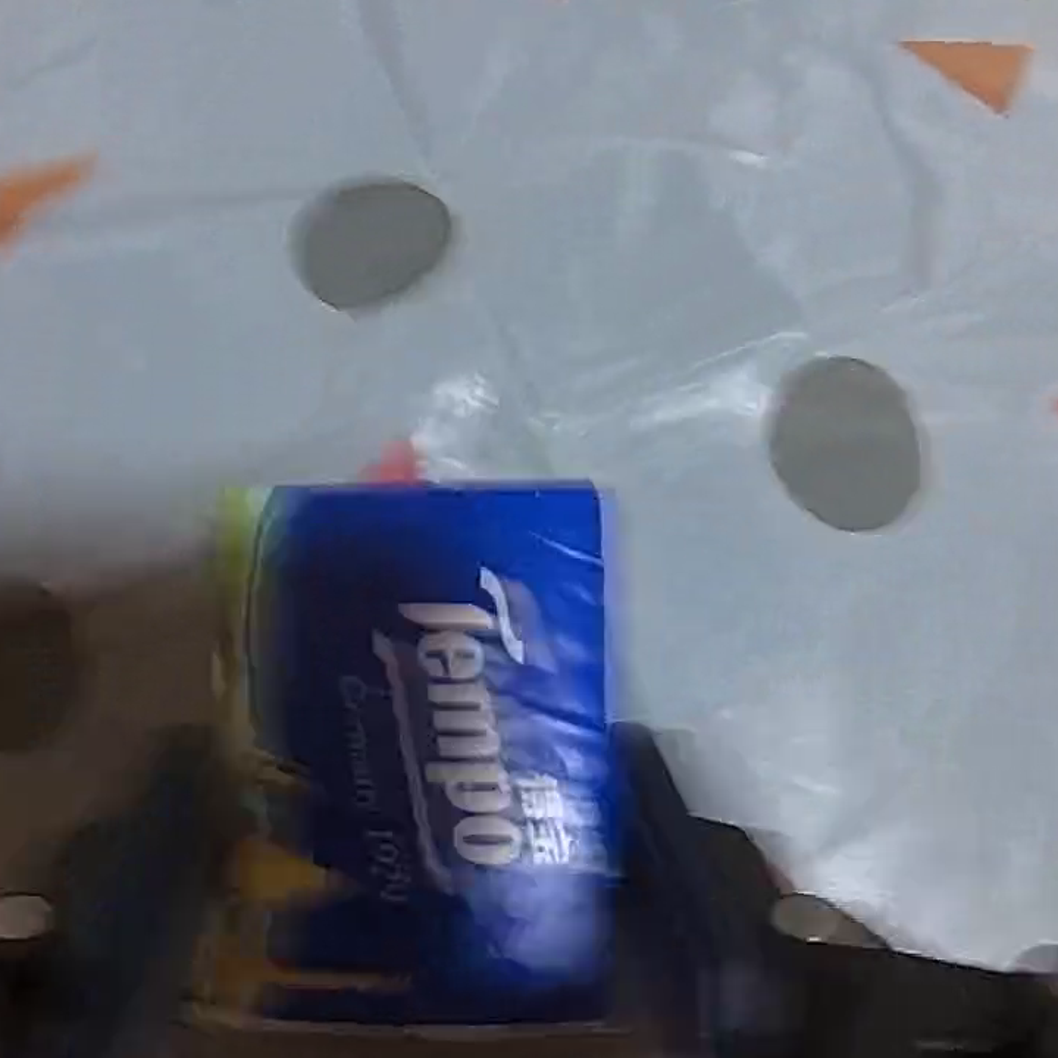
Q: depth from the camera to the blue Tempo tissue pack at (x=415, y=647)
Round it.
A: roughly 10 centimetres
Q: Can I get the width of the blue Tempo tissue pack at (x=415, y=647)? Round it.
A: roughly 4 centimetres
